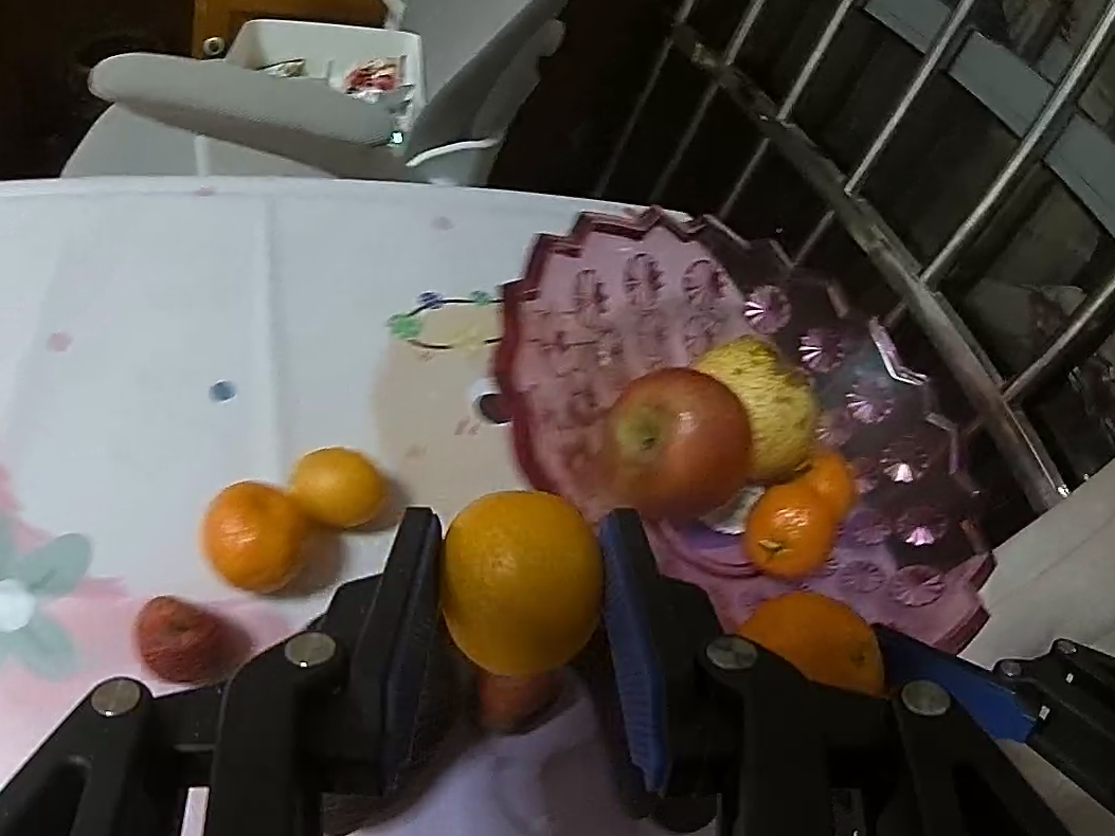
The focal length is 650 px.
The estimated width of the red apple @ [681, 448] is 6.3 cm.
Between the pink dish @ [610, 300] and the red apple @ [681, 448], the greater distance from the camera belongs to the pink dish.
